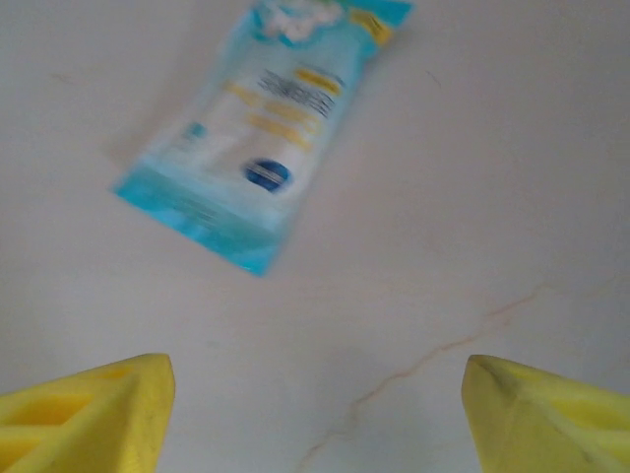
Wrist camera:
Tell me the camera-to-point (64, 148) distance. Around 8.6 inches
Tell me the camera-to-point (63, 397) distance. Around 2.8 inches
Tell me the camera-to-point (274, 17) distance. Around 8.8 inches
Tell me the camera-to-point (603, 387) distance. Around 6.4 inches
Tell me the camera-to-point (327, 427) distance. Around 6.5 inches
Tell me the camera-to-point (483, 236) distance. Around 7.4 inches
